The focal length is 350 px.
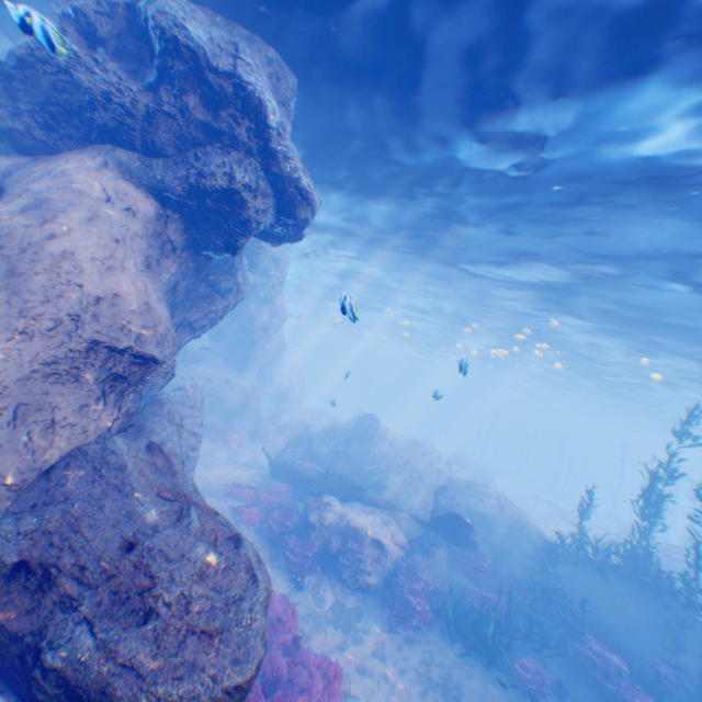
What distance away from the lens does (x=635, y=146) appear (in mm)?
7895

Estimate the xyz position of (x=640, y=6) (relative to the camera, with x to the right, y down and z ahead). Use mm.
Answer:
(4542, -5421, 5516)

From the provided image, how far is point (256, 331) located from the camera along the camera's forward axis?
24328 mm

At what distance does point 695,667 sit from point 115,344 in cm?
1731

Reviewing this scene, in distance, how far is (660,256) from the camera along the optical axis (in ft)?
37.4

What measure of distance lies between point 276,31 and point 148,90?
3276mm

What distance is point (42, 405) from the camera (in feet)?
17.7

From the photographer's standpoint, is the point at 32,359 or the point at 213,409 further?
the point at 213,409

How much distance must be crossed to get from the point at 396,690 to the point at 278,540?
6.05m

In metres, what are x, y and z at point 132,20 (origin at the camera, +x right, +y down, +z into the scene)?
(-4.47, -6.75, 7.16)

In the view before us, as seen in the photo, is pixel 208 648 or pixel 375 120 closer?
pixel 208 648

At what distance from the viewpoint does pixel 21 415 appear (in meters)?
5.20

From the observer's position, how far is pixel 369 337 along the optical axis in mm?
54531

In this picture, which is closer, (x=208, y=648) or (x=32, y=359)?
(x=208, y=648)

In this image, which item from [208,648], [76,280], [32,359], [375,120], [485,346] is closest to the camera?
[208,648]

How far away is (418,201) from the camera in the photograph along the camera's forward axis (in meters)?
13.0

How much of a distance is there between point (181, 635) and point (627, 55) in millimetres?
11353

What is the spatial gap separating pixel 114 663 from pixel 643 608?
15076 mm

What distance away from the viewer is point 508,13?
6.20m

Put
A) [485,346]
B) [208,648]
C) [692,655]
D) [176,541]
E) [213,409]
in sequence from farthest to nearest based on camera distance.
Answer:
1. [485,346]
2. [213,409]
3. [692,655]
4. [176,541]
5. [208,648]

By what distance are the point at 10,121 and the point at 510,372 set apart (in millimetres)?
45049

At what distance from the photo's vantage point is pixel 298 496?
699 inches

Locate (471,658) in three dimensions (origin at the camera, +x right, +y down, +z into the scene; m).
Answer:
(3.58, 9.17, 10.46)
